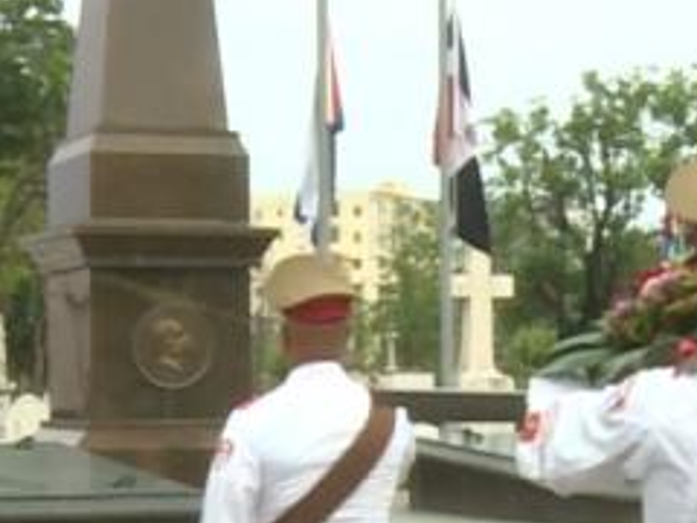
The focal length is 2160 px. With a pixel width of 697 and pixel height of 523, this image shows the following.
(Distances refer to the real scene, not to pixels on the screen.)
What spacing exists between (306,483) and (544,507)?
6168 mm

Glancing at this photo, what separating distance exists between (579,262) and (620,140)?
11.0 feet

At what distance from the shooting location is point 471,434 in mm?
13947

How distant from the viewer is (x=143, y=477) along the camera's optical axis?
30.5 feet

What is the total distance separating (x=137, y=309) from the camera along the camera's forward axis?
36.2 feet

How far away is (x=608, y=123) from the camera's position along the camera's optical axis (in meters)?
56.1

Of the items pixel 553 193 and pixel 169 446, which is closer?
pixel 169 446

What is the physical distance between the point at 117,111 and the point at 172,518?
315cm

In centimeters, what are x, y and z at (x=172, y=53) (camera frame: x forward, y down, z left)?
(1149, -110, 94)

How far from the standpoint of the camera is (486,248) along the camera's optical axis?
22.4m

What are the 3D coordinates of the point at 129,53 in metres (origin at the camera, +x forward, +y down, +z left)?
(11.38, -1.09, 1.16)

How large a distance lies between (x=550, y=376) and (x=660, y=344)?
0.22 metres

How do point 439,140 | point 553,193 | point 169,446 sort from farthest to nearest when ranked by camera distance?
1. point 553,193
2. point 439,140
3. point 169,446

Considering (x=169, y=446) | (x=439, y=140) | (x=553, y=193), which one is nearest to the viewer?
(x=169, y=446)

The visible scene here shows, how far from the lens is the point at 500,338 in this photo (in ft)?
193

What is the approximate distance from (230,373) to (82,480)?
6.90 ft

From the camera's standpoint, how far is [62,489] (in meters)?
8.87

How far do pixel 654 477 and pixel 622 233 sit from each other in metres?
53.5

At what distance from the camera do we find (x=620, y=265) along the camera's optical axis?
55752 millimetres

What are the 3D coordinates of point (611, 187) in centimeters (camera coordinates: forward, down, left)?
(5674, -193, -686)

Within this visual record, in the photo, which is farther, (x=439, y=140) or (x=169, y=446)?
(x=439, y=140)

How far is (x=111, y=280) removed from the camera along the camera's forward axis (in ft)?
36.1
